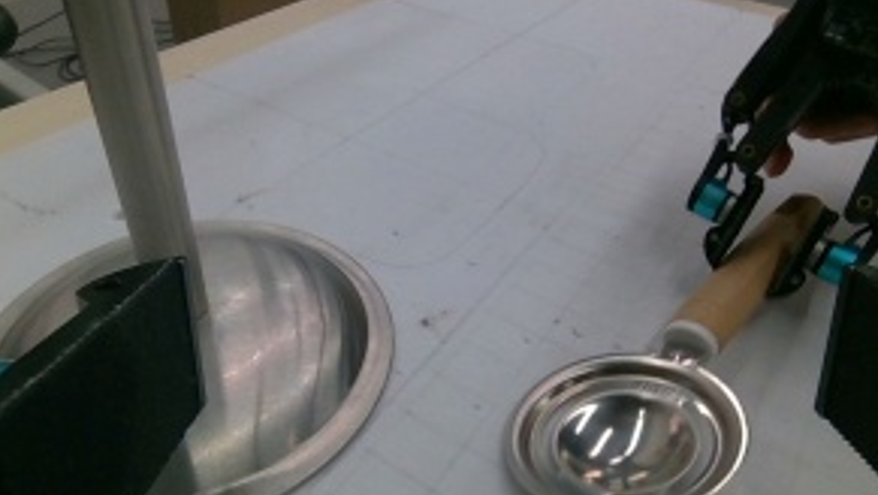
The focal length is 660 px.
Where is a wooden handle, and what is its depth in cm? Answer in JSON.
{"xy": [722, 306], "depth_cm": 23.7}
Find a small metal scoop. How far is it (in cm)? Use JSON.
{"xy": [629, 436], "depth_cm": 21.6}
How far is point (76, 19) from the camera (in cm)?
16.3
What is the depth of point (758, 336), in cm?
26.3
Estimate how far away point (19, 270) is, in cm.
26.7
